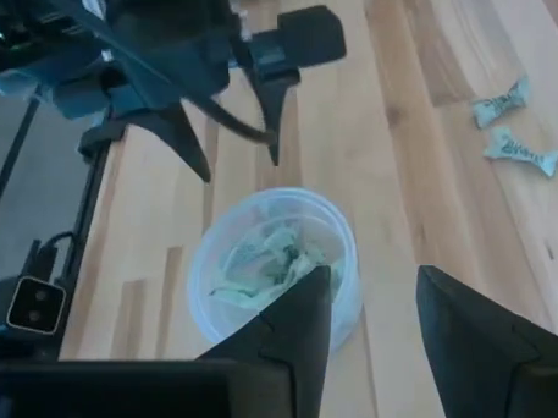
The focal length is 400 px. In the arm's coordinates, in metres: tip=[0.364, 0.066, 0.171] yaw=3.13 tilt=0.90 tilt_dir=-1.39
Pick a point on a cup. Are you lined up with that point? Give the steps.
Cup: pixel (275, 269)
Spot straight below the gripper: (418, 374)
Offset right in the picture ~ -0.086 m
Offset up in the picture ~ 0.062 m
Picture right, in the arm's axes = (cos(yaw), sin(yaw)) = (cos(3.13), sin(3.13)) = (-1.000, 0.012)
Picture up, in the arm's axes = (-sin(yaw), cos(yaw)) = (-0.012, -1.000)
Move = offset right * picture right + offset up * picture up = -0.086 * (-1.000, 0.012) + 0.062 * (-0.012, -1.000) = (0.085, -0.063) m
Target = tip + move = (0.364, 0.066) + (0.085, -0.063) = (0.449, 0.003) m
Distance to move = sqrt(0.085**2 + (-0.063)**2) = 0.106 m
Lined up (within 0.02 m)? 0.106 >= 0.02, so no
